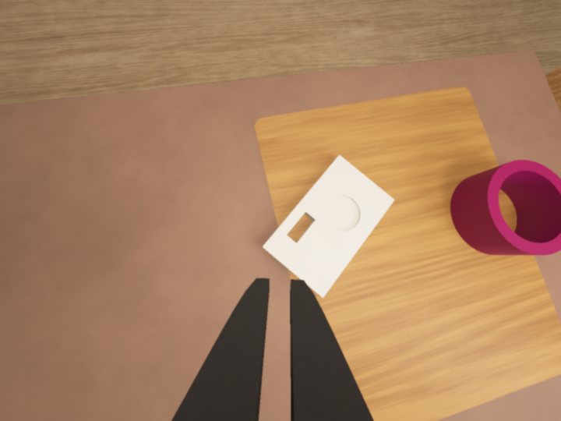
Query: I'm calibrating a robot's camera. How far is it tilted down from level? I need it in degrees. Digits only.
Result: 78
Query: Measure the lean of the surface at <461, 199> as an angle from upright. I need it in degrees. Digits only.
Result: 0
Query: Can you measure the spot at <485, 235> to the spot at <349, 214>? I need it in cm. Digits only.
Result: 14.3
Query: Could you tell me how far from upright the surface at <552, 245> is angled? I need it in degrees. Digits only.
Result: 89
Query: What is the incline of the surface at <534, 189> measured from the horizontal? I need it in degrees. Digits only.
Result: 90
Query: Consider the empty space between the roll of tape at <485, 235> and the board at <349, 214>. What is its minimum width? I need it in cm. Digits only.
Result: 7.8
